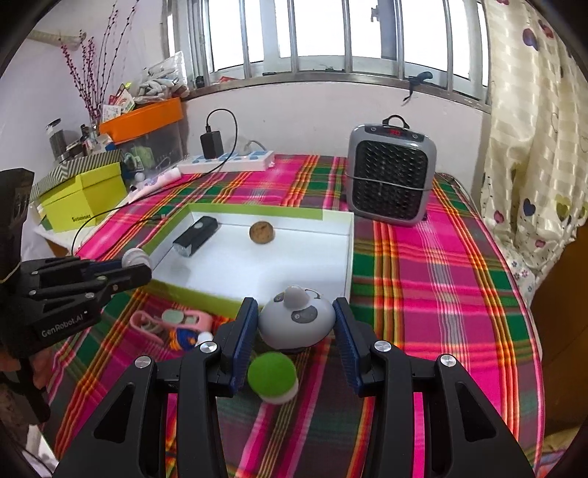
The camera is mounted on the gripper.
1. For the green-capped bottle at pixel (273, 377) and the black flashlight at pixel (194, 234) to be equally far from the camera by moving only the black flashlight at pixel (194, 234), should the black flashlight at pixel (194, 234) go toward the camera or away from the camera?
Toward the camera
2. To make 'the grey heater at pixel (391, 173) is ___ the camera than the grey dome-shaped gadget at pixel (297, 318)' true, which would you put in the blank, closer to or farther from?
Farther from
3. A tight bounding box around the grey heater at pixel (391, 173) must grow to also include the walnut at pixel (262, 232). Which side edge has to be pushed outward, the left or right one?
Left
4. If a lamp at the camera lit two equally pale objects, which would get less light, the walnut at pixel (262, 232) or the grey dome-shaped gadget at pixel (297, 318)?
The walnut
